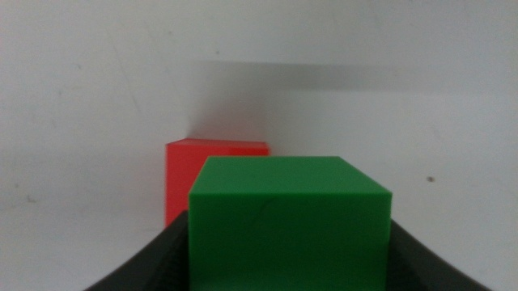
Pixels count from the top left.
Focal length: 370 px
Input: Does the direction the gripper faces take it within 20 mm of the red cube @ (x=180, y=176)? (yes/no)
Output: No
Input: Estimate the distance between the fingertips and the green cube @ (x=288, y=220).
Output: 26 mm
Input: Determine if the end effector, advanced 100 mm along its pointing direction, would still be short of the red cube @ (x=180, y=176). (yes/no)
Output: No
